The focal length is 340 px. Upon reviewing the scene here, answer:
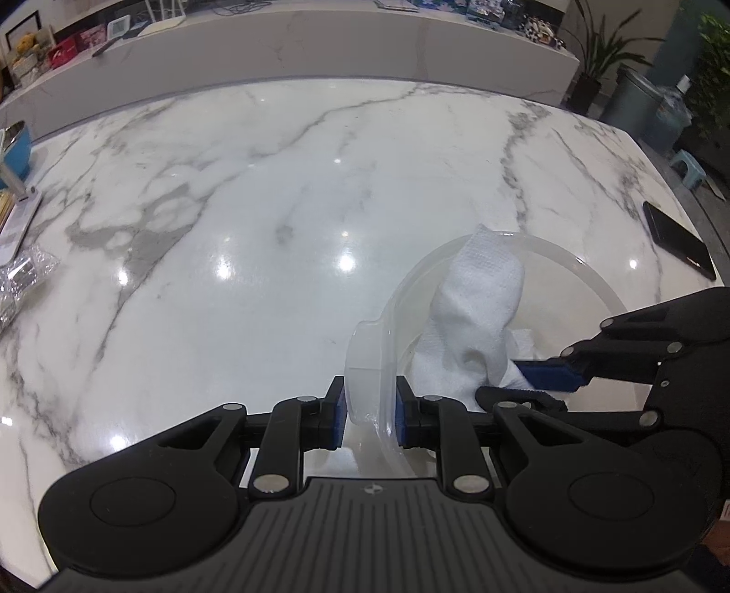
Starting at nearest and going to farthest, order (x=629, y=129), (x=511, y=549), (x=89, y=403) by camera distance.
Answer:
(x=511, y=549) → (x=89, y=403) → (x=629, y=129)

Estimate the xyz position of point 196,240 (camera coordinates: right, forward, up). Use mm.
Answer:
(-147, 254, 53)

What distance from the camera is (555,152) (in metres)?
0.385

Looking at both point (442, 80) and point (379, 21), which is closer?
point (379, 21)

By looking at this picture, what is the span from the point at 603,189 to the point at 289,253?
410 mm

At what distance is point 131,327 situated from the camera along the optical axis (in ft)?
0.699

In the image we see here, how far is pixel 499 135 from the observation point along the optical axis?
0.379 m

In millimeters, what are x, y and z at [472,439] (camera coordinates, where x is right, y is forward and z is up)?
(25, 78, -34)

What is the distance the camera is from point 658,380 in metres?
0.096

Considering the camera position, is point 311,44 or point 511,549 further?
point 311,44

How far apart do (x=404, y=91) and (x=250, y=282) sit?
0.348 m

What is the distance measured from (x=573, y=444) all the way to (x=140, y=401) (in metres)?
0.245

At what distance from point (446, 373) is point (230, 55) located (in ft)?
4.845

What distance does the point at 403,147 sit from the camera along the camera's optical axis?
33.7 centimetres

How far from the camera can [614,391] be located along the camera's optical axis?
231mm

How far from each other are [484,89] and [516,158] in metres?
1.304

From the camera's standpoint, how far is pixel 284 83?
38.9cm

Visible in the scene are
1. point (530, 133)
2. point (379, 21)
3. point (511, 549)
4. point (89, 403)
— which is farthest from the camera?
point (379, 21)

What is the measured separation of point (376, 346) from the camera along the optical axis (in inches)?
5.87

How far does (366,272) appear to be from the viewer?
0.843 feet

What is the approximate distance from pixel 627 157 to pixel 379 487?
66.4cm

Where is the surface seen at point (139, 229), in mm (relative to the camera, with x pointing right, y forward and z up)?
(-213, 255, 68)
